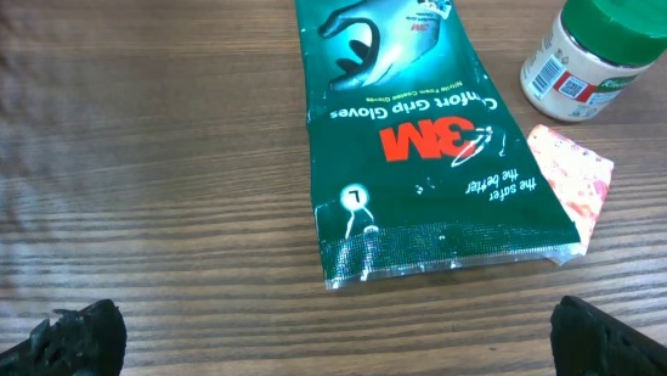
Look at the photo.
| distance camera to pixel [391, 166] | 22.7 centimeters |
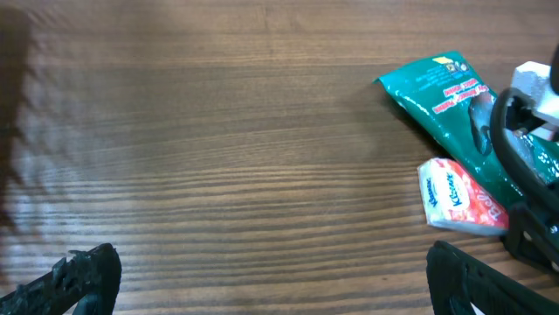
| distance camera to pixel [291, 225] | 22.2 centimeters |
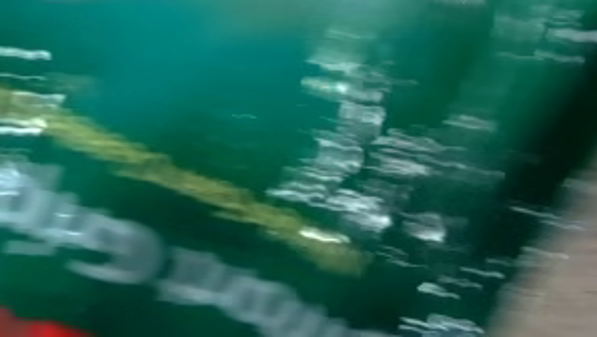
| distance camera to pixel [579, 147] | 11.1 centimeters |
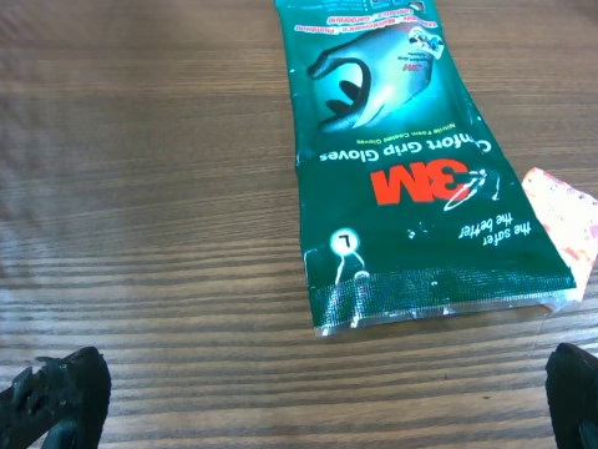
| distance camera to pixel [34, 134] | 27.3 centimeters |
